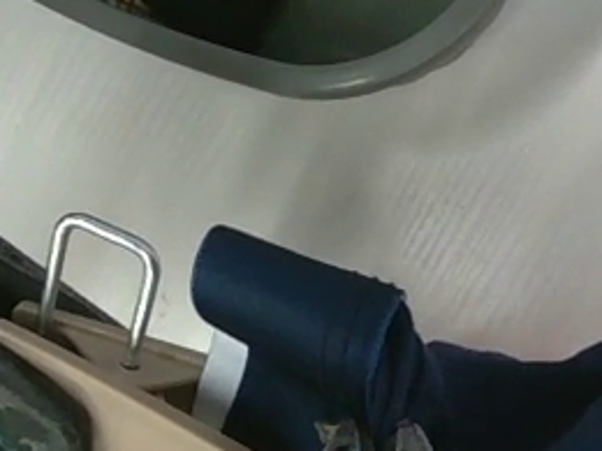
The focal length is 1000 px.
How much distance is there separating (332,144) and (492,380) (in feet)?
0.590

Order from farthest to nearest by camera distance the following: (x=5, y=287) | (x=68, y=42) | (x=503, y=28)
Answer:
1. (x=68, y=42)
2. (x=503, y=28)
3. (x=5, y=287)

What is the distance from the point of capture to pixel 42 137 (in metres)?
0.388

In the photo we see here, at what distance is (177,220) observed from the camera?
0.364 meters

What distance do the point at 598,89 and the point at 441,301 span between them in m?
0.084

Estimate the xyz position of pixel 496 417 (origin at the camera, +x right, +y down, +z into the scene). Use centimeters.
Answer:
(3.5, 3.4, 17.4)

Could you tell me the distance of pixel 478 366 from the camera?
17.9 centimetres

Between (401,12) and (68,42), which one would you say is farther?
(68,42)

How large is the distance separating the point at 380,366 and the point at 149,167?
24.4 centimetres

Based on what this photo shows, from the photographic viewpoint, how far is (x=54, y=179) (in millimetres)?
384

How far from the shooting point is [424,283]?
329mm

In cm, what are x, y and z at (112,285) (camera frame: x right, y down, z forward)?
(-6.6, 2.2, 36.4)

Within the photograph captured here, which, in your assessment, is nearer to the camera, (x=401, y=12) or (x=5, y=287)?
(x=5, y=287)

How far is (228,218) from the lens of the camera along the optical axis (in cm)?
35.7

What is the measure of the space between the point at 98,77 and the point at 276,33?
74 millimetres

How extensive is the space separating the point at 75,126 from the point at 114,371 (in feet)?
0.747

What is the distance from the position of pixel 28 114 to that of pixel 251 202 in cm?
9.8

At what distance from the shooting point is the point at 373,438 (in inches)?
5.26

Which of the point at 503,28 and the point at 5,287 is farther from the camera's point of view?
the point at 503,28

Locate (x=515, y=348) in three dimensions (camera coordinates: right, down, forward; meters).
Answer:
(0.069, 0.040, 0.316)

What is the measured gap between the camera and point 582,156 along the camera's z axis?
1.037 ft

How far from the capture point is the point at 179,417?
0.534 ft

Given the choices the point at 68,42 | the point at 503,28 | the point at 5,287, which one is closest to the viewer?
the point at 5,287
